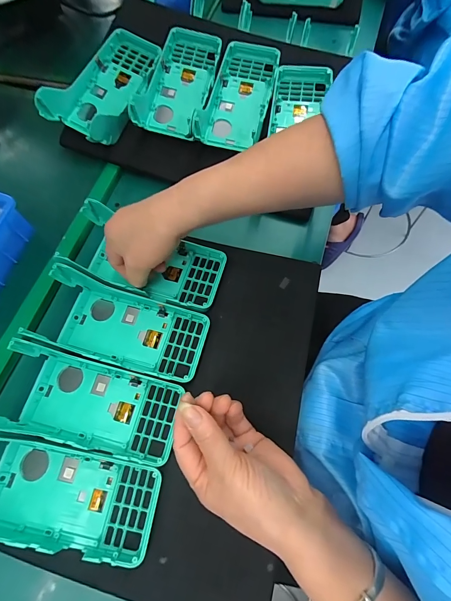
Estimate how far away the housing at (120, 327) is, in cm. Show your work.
Edge pixels: (49, 274), (206, 337)
True span ≈ 17.3 cm
Span in the image = √((206 - 49)² + (337 - 274)²) = 169 px
Focal length ≈ 310 px
Distance from the camera = focal length · true span / span in the image = 310 · 17.3 / 169 = 31.7 cm
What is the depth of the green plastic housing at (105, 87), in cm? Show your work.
Edge pixels: (122, 29), (72, 128)
True span ≈ 15.0 cm
Span in the image = √((122 - 72)² + (128 - 29)²) = 111 px
Distance from the camera = focal length · true span / span in the image = 310 · 15.0 / 111 = 41.9 cm
